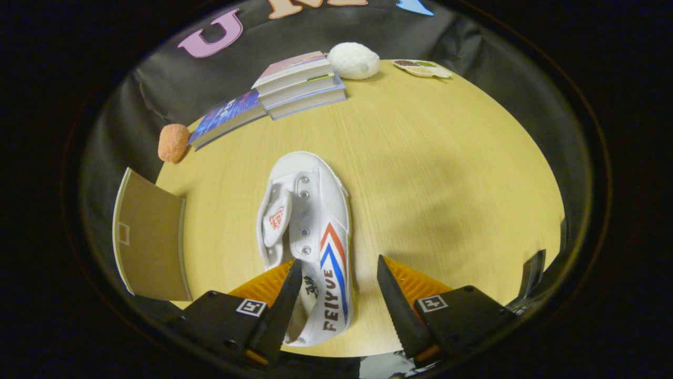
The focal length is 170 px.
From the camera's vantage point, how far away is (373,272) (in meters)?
0.172

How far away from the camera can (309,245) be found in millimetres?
155

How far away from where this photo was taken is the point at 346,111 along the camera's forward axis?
0.911ft

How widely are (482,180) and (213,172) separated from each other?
483mm

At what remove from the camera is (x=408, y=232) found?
0.601 ft

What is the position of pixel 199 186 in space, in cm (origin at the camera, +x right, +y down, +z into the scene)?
(-30.7, -2.4, 28.4)

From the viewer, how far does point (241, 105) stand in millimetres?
329

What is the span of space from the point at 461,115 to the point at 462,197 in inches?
7.88

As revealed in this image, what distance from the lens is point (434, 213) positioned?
185 millimetres

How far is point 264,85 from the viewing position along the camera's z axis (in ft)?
0.805

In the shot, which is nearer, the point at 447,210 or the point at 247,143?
the point at 447,210

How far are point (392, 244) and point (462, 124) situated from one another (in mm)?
268

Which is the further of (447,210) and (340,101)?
(340,101)

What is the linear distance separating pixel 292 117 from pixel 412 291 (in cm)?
35.8

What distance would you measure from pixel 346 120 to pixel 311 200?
7.19 inches

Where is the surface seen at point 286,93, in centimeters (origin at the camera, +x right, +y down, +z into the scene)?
(-10.7, -23.5, 27.3)

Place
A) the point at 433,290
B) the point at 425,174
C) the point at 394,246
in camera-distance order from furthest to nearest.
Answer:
the point at 425,174, the point at 394,246, the point at 433,290

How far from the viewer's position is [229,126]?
0.326 m

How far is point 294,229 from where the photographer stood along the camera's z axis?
0.534ft

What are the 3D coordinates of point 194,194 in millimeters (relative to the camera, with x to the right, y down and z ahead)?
(-319, -5, 279)

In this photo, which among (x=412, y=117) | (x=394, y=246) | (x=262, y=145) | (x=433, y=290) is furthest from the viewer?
(x=262, y=145)

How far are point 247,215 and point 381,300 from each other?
0.225 meters
